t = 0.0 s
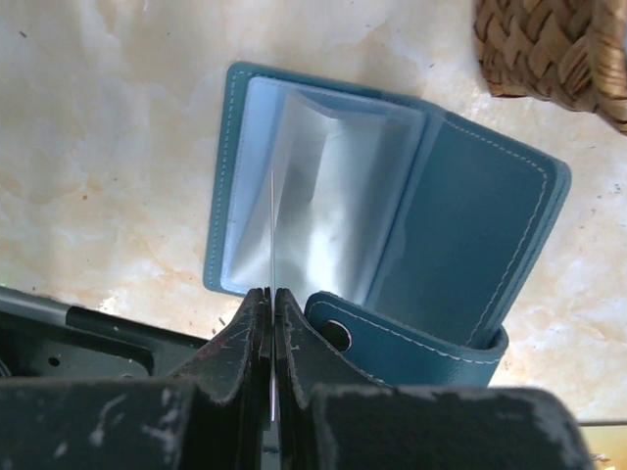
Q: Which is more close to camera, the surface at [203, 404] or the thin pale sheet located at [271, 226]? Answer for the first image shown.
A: surface at [203, 404]
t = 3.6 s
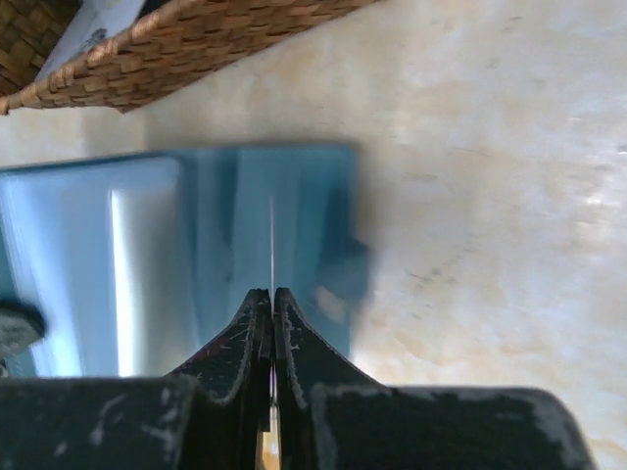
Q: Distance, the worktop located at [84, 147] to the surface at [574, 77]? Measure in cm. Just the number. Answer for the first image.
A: 17.2
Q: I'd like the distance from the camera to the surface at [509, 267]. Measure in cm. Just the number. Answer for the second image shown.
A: 18.2
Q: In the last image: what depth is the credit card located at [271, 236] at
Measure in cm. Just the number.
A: 20.3
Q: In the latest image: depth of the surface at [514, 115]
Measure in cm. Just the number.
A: 16.6
